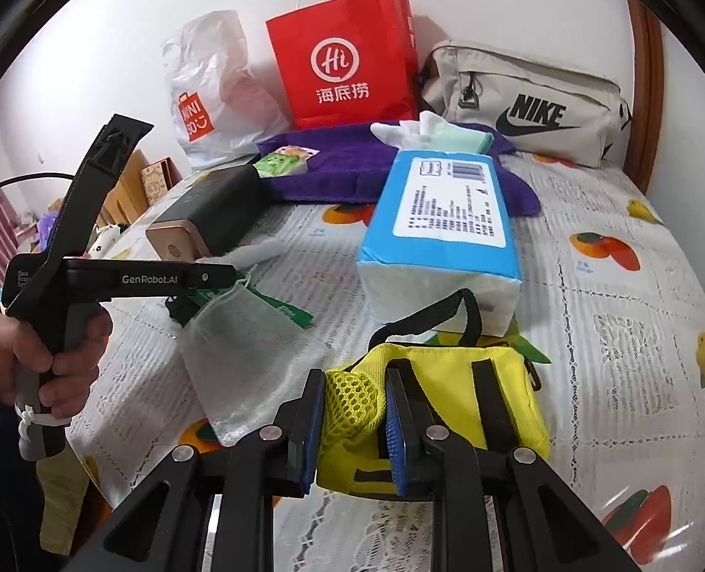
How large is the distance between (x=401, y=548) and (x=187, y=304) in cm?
24.3

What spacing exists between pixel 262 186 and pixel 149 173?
0.80 m

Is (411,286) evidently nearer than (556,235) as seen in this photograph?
Yes

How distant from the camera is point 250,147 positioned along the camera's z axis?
1.604 feet

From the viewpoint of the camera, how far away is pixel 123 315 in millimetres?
246

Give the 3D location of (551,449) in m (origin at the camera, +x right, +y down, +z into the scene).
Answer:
(0.104, 0.083, 0.107)

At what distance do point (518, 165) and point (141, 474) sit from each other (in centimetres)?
52.4

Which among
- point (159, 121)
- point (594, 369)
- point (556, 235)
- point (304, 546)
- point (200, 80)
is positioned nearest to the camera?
point (304, 546)

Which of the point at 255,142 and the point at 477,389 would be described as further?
the point at 255,142

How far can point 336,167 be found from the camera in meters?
0.38

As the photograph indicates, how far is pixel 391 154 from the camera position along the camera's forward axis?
384 mm

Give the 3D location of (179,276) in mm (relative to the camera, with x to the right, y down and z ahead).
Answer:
(-99, -7, 145)

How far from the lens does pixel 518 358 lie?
121 mm

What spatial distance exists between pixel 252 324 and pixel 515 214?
0.853 feet

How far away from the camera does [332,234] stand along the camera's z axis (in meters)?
0.27

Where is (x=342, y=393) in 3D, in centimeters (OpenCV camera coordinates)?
(-0.4, 4.1, 10.5)

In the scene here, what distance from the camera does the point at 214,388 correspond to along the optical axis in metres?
0.17

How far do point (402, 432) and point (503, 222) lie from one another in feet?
0.45

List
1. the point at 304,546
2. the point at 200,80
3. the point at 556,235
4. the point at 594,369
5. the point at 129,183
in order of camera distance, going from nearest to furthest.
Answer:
the point at 304,546 → the point at 594,369 → the point at 556,235 → the point at 200,80 → the point at 129,183

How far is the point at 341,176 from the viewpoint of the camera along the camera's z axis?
0.28 meters

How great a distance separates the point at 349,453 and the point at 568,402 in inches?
5.06

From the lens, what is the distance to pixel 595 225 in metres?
0.23

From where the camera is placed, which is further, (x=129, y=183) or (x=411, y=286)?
(x=129, y=183)
